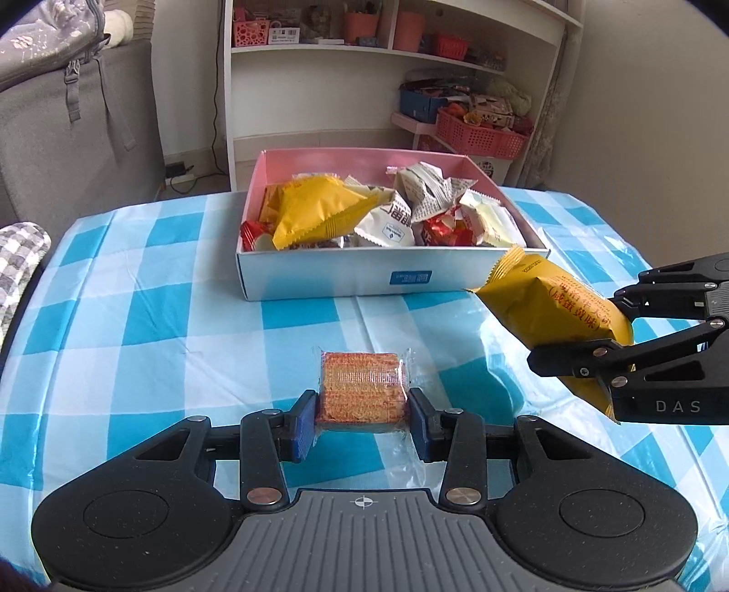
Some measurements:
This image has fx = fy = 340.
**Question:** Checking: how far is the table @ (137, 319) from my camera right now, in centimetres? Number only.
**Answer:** 21.7

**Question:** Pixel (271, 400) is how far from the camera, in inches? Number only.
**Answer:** 7.7

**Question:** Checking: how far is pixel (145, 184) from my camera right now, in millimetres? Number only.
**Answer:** 710

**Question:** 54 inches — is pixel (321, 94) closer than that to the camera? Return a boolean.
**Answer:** True

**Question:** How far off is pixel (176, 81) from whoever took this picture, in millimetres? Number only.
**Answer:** 754

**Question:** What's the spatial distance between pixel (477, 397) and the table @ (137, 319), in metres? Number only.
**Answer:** 0.252

